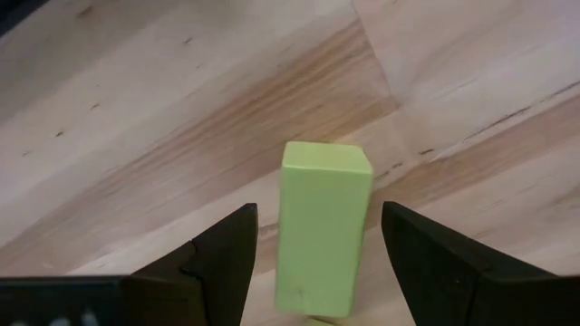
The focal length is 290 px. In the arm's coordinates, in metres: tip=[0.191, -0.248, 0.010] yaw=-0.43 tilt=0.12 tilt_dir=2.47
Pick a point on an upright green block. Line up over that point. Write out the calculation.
Upright green block: pixel (323, 227)
Spot straight below the gripper: (324, 213)
Gap right in the picture ~ 0.001 m
Gap up in the picture ~ 0.000 m
Picture right, in the arm's axes = (cos(yaw), sin(yaw)) = (cos(-0.43), sin(-0.43)) = (0.909, -0.417)
Picture up, in the arm's axes = (-sin(yaw), cos(yaw)) = (0.417, 0.909)
Move = gap right * picture right + gap up * picture up = 0.001 * (0.909, -0.417) + 0.000 * (0.417, 0.909) = (0.001, 0.000) m
New position = tip + move = (0.191, -0.248) + (0.001, 0.000) = (0.192, -0.248) m
Distance to move = sqrt(0.001**2 + 0.000**2) = 0.001 m
Already lined up (within 0.02 m)? 0.001 < 0.02, so yes
